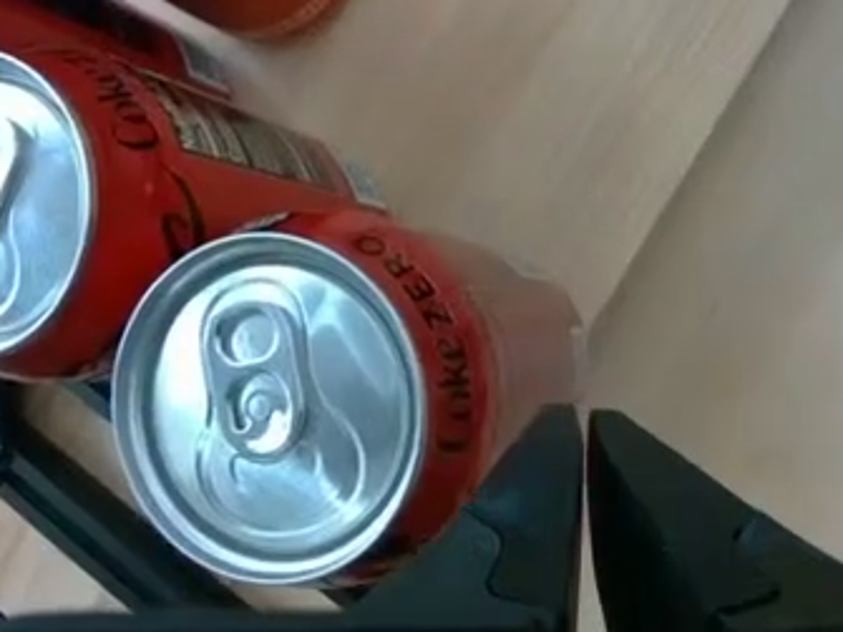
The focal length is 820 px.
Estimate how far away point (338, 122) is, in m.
0.253
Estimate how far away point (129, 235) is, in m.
0.140
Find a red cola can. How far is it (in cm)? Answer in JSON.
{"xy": [51, 167], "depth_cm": 13.7}
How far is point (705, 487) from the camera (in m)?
0.079
